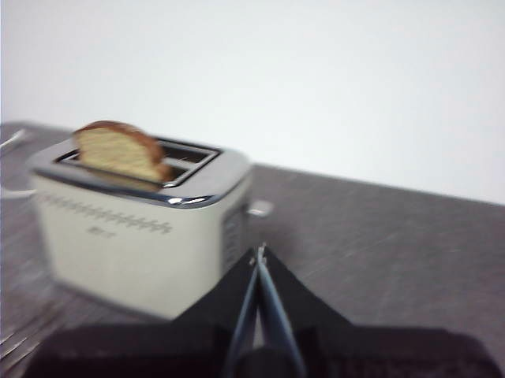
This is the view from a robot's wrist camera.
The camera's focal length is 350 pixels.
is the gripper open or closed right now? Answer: it looks closed
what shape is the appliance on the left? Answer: it's a boxy rectangle with rounded corners.
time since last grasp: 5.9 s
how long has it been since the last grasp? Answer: 5.9 s
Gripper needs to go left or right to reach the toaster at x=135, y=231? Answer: Left, no doubt.
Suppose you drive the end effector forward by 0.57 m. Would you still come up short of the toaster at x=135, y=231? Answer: no
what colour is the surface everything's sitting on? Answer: it's dark grey.
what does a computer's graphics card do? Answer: it handles rendering the images and video that show up on the screen.
